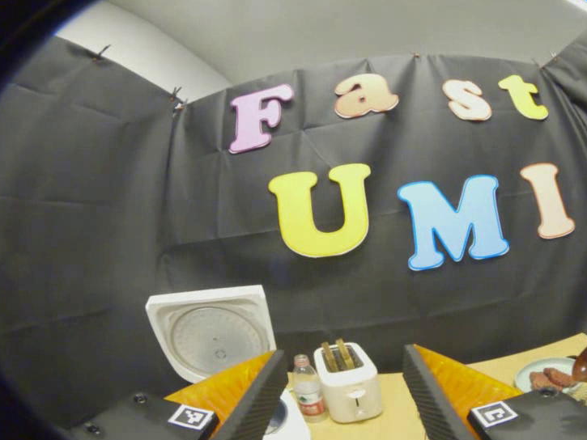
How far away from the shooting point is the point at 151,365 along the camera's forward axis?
2.411 feet

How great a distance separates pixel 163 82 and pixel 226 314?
7.582 feet

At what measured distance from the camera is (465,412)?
5.2 cm

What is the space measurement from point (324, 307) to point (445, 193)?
60.6 centimetres

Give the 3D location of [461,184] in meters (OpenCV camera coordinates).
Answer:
(0.554, -0.145, 0.728)

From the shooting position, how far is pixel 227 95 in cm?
117.1

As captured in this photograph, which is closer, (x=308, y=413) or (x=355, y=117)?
(x=308, y=413)

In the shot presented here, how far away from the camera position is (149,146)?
103.4 cm

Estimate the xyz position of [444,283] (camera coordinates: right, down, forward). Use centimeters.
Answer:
(48.2, 23.3, 70.9)

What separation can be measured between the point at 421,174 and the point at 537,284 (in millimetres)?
631

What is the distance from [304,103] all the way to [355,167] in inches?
16.76

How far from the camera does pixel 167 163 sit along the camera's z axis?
3.731ft

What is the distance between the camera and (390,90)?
878 mm

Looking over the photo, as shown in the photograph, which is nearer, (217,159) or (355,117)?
(355,117)

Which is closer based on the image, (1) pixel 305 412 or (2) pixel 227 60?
(1) pixel 305 412

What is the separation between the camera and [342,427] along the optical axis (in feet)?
1.40

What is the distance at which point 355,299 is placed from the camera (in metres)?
0.80

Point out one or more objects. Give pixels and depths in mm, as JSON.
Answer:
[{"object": "white toaster", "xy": [349, 384], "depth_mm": 442}, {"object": "plate", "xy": [524, 374], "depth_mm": 348}, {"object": "small bottle", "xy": [308, 390], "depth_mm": 475}]
